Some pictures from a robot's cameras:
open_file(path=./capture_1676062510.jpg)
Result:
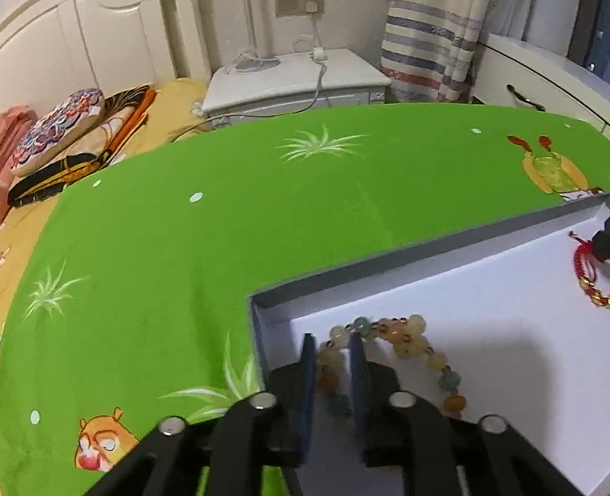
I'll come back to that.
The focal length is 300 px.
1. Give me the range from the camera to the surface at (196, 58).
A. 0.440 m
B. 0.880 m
B
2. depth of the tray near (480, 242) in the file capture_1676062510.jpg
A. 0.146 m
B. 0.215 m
A
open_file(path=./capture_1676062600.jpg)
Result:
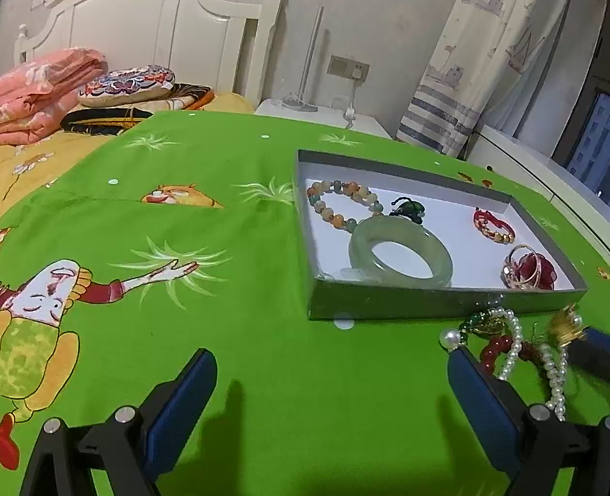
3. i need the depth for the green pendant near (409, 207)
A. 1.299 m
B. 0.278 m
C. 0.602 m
B
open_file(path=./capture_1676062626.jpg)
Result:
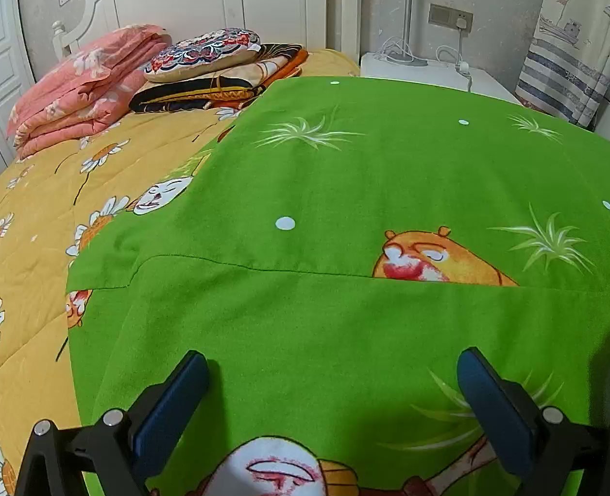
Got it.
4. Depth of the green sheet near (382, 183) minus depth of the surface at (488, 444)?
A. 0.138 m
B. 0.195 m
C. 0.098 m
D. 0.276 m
C
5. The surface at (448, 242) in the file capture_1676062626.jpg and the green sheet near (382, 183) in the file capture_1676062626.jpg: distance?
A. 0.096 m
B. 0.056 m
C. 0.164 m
B
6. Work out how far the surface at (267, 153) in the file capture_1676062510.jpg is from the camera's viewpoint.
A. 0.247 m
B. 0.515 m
A
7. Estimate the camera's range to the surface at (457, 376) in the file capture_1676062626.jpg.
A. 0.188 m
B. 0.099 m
B
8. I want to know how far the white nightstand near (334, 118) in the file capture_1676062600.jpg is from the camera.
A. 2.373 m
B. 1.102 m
B
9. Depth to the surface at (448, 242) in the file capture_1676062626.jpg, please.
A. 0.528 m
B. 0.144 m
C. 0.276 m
B
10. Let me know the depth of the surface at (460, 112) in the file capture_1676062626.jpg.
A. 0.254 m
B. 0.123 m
A
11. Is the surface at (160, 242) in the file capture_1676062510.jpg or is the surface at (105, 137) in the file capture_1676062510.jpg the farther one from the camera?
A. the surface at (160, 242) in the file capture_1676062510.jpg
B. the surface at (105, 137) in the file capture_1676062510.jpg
B
